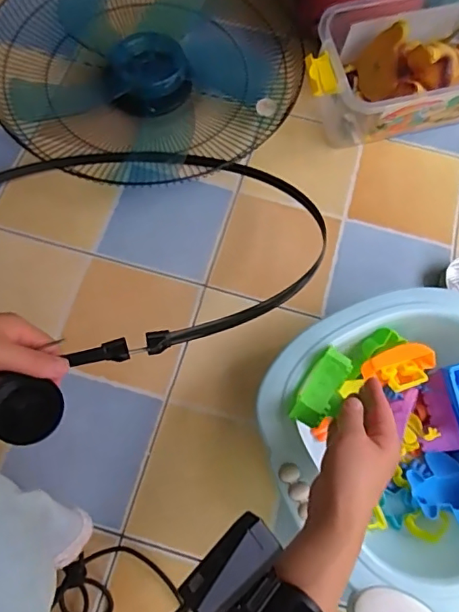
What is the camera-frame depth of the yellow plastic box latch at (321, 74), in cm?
66.1
